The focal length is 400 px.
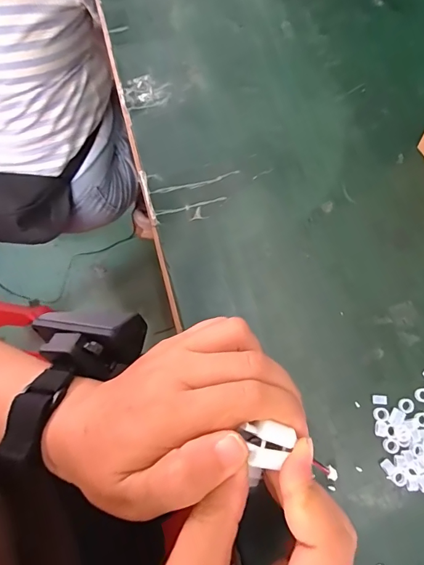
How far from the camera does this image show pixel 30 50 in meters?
0.606

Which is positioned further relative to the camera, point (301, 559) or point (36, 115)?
point (36, 115)

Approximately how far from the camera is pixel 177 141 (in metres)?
0.322

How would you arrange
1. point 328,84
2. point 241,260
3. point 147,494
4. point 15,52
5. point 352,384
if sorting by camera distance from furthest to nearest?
1. point 15,52
2. point 328,84
3. point 241,260
4. point 352,384
5. point 147,494

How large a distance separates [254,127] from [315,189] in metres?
0.076

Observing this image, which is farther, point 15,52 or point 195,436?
point 15,52

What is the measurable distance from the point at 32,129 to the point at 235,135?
19.19 inches

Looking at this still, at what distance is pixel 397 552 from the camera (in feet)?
0.743

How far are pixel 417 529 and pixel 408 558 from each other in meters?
0.016

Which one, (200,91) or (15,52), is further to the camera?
(15,52)

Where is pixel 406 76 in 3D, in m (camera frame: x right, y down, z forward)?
(0.171, -0.181, 0.320)

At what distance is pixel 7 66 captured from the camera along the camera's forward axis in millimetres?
610

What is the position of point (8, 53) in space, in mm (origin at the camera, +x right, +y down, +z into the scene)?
(-283, -327, 598)

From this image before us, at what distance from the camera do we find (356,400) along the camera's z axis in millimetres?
252

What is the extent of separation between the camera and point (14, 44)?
0.592 meters

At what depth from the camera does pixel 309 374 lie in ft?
0.858

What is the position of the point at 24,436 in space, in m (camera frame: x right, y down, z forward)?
(-0.099, 0.083, 0.236)

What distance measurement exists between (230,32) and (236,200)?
16.8 centimetres

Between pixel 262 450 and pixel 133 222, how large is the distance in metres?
0.977

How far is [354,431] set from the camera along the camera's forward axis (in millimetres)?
247

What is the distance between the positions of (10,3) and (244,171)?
484 mm

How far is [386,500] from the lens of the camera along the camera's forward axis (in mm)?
233

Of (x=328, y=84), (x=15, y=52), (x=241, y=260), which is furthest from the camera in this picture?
(x=15, y=52)
